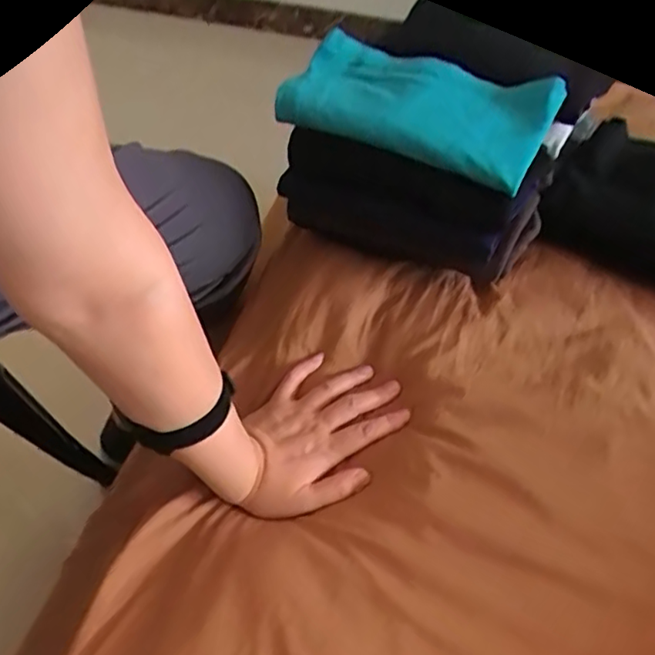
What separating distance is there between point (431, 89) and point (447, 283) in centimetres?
19.2

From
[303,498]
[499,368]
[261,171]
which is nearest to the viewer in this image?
[303,498]

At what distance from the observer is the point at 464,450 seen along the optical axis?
1.670ft

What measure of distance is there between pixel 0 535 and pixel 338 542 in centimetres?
89.6

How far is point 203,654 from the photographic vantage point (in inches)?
16.68

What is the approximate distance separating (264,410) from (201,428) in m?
0.103

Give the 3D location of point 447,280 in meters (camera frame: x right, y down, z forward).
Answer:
(0.126, -0.049, 0.648)

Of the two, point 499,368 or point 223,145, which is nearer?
point 499,368

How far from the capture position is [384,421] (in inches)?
21.27

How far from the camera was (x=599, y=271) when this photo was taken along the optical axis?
0.621 meters

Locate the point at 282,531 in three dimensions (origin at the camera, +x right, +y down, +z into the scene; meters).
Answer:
(-0.036, 0.164, 0.497)

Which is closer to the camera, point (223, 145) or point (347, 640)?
point (347, 640)

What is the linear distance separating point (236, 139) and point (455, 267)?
0.384m

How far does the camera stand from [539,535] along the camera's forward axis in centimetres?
45.7

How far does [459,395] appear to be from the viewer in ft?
1.789

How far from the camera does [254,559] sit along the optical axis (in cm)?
47.8

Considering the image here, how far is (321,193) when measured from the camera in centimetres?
59.1

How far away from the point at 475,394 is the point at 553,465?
0.091m

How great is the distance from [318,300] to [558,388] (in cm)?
24.3

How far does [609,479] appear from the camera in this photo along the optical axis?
18.77 inches

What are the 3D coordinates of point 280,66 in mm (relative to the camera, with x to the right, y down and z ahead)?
(-58, -320, 756)

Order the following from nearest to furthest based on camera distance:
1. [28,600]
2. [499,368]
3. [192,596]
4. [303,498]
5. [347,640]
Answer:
1. [347,640]
2. [192,596]
3. [303,498]
4. [499,368]
5. [28,600]

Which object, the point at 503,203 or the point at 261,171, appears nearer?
the point at 503,203
